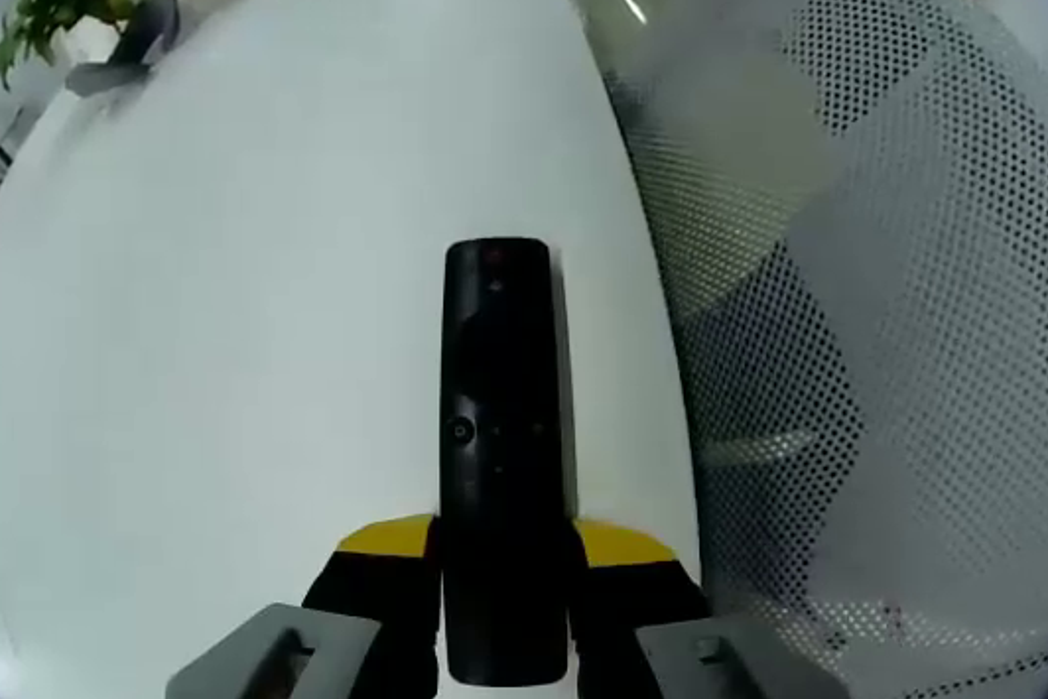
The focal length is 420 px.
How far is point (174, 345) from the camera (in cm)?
15.2
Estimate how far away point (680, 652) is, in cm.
4.6
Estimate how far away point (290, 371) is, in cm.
14.6
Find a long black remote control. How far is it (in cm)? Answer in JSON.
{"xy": [501, 518], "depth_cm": 10.1}
